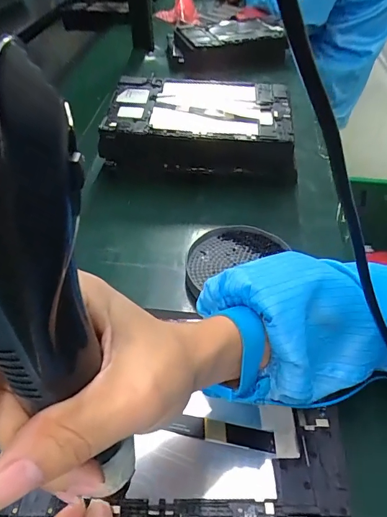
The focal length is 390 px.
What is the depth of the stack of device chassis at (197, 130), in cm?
53.4
